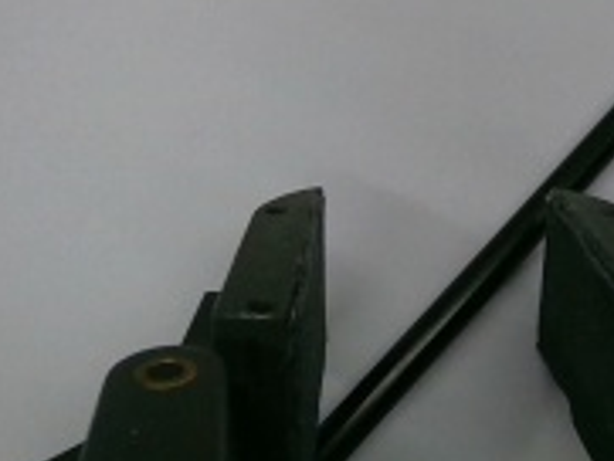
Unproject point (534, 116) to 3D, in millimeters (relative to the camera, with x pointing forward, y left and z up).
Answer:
(120, -38, 19)

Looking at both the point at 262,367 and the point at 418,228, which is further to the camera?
the point at 418,228

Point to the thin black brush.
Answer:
[537, 225]

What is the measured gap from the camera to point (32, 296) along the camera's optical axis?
11.6cm

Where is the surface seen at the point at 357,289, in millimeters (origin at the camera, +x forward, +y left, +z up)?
(112, -8, -9)

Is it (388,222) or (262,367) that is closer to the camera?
(262,367)

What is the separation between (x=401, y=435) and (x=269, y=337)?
0.043 meters

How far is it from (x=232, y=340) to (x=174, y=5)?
8.5cm

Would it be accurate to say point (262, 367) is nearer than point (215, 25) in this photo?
Yes

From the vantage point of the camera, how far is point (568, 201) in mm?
87

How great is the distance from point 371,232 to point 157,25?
5.5 cm

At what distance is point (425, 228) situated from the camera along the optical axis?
115mm

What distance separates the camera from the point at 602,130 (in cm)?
11.7

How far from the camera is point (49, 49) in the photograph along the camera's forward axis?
133 millimetres

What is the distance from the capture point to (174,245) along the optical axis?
117mm

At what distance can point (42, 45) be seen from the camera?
0.438 feet

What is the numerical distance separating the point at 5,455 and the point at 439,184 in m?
0.075

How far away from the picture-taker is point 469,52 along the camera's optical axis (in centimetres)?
12.6
